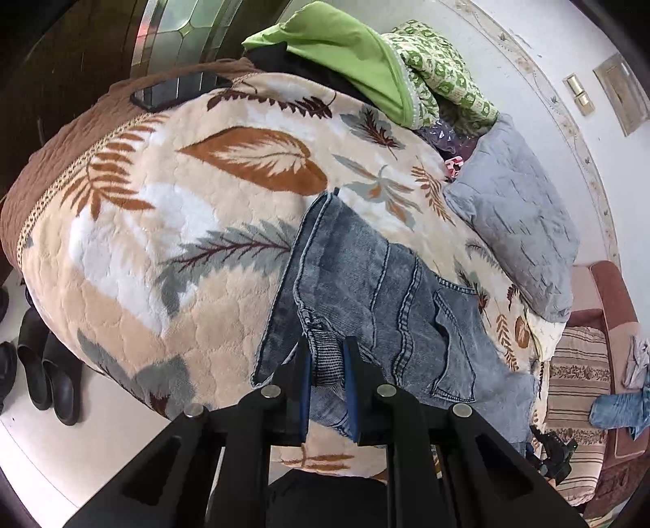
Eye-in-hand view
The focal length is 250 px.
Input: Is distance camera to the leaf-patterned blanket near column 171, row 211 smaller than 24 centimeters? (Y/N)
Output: Y
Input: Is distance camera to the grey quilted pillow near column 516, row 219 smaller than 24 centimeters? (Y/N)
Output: N
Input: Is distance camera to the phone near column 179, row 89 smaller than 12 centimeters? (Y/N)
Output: N
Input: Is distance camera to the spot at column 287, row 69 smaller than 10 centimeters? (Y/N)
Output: N
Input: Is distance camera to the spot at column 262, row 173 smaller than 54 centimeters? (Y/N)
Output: Y
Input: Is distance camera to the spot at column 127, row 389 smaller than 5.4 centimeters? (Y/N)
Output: N
